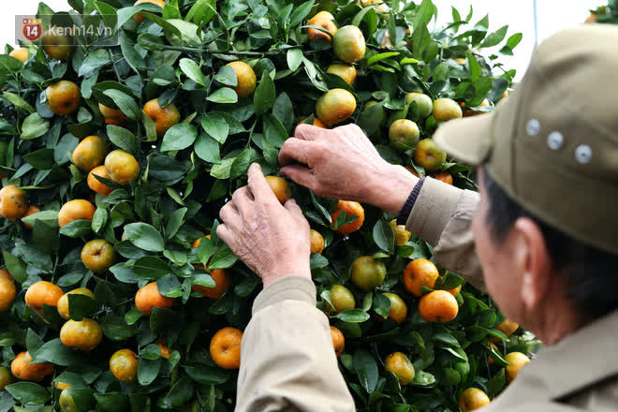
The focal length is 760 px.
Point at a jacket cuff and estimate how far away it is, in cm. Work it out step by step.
Location: (433, 210)
Endpoints: (419, 237), (446, 183)
Size in pixels = sqrt((446 - 419)^2 + (237 - 183)^2) = 60 px
Real size: about 8.1 cm
Depth = focal length * real size / size in pixels = 760 * 8.1 / 60 = 102.6 cm
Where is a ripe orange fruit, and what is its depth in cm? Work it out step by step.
Location: (81, 334)
Endpoints: (60, 333), (102, 334)
Size in pixels = sqrt((102 - 60)^2 + (334 - 333)^2) = 42 px
Real size: about 5.5 cm
Depth = focal length * real size / size in pixels = 760 * 5.5 / 42 = 99.5 cm
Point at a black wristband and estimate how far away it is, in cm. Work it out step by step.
Location: (410, 202)
Endpoints: (399, 224), (423, 176)
Size in pixels = sqrt((423 - 399)^2 + (224 - 176)^2) = 54 px
Real size: about 7.3 cm
Depth = focal length * real size / size in pixels = 760 * 7.3 / 54 = 102.7 cm
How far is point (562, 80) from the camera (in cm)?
70.4
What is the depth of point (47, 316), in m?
1.04
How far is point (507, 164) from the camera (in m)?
0.73
